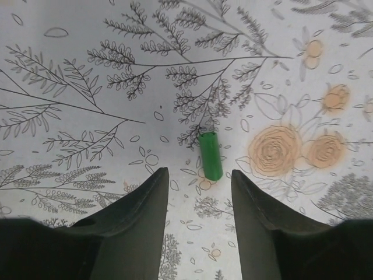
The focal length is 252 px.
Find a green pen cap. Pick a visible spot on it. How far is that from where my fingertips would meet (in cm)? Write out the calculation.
Where the fingertips would meet: pixel (201, 174), depth ≈ 14.9 cm
Green pen cap: pixel (210, 155), depth ≈ 16.1 cm
Ahead = object depth - fingertip depth = 16.1 - 14.9 = 1.2 cm
Right of the fingertips ≈ 0.6 cm
Down from the fingertips ≈ -1.0 cm
Straight-line distance = √(ahead² + right² + down²) = √(1.2² + 0.6² + (-1.0)²) = 1.7 cm
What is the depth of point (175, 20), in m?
0.139
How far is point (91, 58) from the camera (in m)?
0.138
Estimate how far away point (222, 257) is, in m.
0.201
